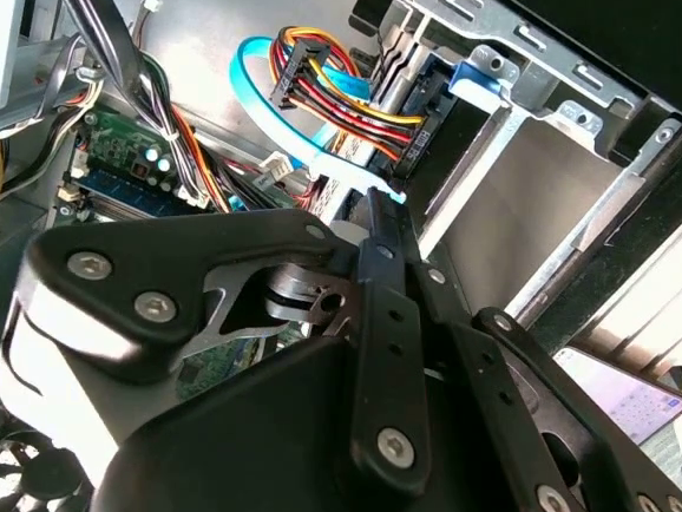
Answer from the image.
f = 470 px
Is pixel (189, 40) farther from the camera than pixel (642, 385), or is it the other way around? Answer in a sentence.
Pixel (642, 385) is further away.

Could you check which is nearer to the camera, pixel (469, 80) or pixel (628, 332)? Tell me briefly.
pixel (469, 80)

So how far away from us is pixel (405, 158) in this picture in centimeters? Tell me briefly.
About 15.9 cm from the camera.

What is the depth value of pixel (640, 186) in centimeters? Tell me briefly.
Roughly 15.3 cm.

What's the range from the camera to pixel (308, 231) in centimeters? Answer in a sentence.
The camera is 11.3 cm from pixel (308, 231).

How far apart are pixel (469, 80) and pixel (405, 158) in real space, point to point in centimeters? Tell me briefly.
Just about 3.2 cm.

